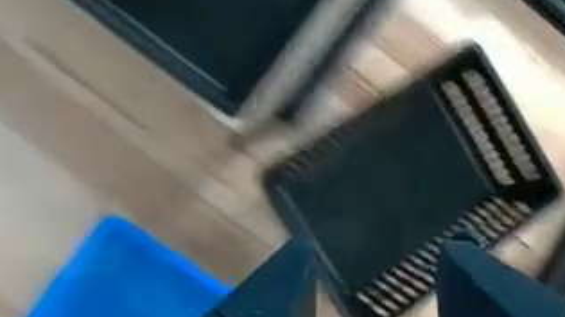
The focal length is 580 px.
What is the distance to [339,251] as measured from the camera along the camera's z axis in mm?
371

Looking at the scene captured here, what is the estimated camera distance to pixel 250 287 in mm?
82

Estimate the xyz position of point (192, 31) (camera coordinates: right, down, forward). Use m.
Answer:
(-0.049, -0.071, 0.327)

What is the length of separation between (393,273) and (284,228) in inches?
3.01

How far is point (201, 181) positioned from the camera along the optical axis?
0.363m

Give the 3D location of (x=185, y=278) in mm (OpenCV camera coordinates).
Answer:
(-57, 72, 354)

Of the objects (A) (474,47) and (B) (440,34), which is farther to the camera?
(B) (440,34)

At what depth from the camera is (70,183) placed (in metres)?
0.351

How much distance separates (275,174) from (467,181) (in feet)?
0.469

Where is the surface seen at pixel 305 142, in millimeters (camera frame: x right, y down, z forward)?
(16, -10, 377)

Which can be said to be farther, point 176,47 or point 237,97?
point 176,47

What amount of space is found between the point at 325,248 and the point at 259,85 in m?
0.134

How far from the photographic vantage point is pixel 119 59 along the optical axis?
1.185 ft

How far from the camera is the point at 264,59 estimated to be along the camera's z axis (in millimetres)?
323

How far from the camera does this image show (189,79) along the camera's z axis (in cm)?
26.4

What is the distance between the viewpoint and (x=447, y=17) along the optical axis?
0.398 m

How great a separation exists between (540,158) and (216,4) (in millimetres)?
212

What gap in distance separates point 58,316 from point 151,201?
0.082 metres

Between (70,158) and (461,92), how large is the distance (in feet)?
0.799

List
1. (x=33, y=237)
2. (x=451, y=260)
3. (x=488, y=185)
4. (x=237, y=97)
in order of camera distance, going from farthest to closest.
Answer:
(x=488, y=185)
(x=33, y=237)
(x=237, y=97)
(x=451, y=260)

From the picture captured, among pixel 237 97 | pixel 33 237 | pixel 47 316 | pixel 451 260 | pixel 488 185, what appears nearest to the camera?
pixel 451 260

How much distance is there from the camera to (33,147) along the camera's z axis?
34.9 centimetres

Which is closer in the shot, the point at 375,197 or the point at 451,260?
the point at 451,260
